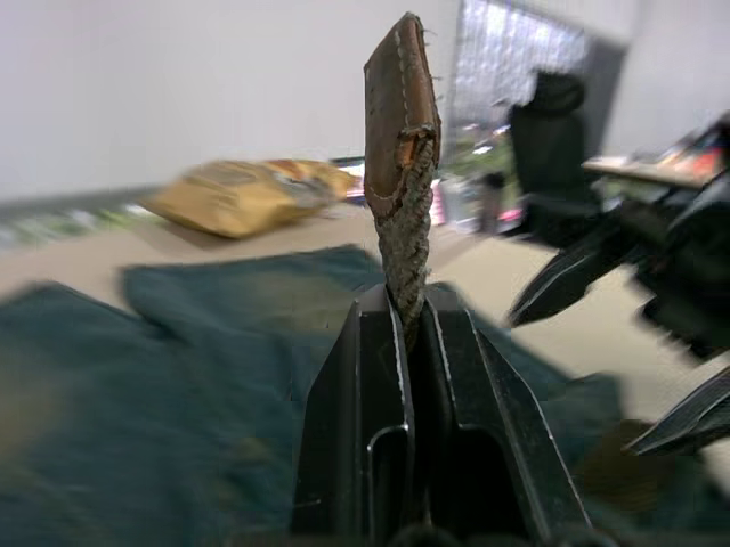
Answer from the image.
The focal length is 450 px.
- Find the distance between the point at 270,198 and the camera.
(A) 28 cm
(B) 249 cm
(C) 121 cm
(D) 59 cm
- (D)
- Check the photo: how much farther is the point at 249,343 than the point at 370,95?
(A) 77 cm
(B) 42 cm
(C) 23 cm
(D) 142 cm
- (C)
- Is the point at 164,443 more in the foreground than the point at 184,326?
(A) No
(B) Yes
- (B)
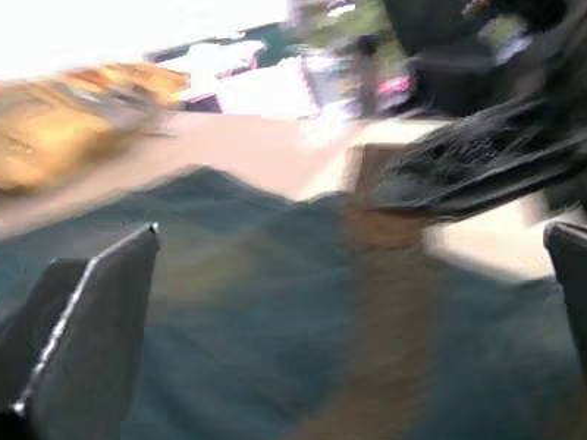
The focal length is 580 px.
- Find the distance between the point at 567,19 and the camera.
(A) 39 cm
(B) 20 cm
- (B)
- Check the photo: how much farther is the point at 226,38 than the point at 178,379?
(A) 75 cm
(B) 197 cm
(C) 122 cm
- (A)
- Is the point at 115,436 more in the foreground than the point at 512,289?
(A) Yes
(B) No
- (A)
